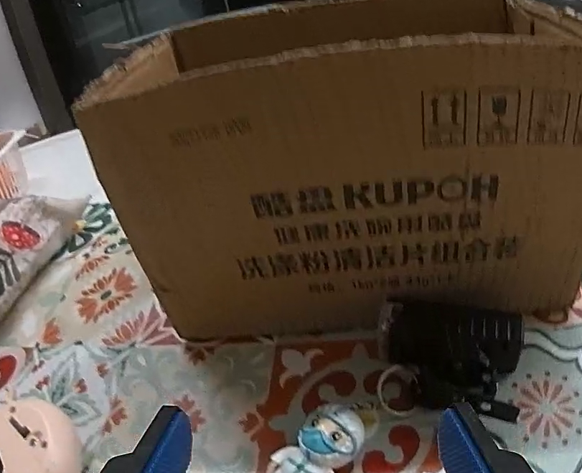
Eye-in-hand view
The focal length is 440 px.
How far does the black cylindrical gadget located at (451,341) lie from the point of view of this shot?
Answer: It's 18.5 centimetres away.
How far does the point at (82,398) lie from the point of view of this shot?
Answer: It's 23.0 centimetres away.
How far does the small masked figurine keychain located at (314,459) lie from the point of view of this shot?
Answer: It's 15.8 centimetres away.
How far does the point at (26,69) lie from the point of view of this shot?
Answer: It's 145.6 centimetres away.
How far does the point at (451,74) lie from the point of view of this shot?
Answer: It's 14.0 centimetres away.
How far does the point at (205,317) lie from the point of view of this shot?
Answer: It's 23.3 centimetres away.
